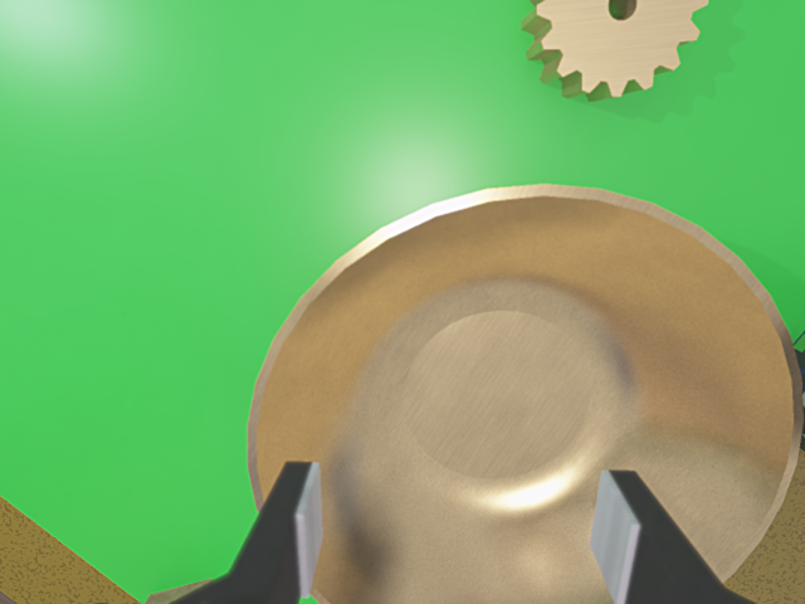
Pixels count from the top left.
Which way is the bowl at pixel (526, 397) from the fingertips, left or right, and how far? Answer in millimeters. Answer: Just about 36 mm to the right.
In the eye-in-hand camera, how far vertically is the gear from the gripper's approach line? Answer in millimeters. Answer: Nudge it 97 mm up.
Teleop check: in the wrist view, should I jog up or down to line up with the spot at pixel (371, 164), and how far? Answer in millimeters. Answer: Looks like 61 mm up.
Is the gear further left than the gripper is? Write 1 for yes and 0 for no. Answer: 0
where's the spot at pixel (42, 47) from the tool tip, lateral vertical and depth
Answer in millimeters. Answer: 133 mm to the left, 99 mm up and 98 mm forward to reach the spot at pixel (42, 47).
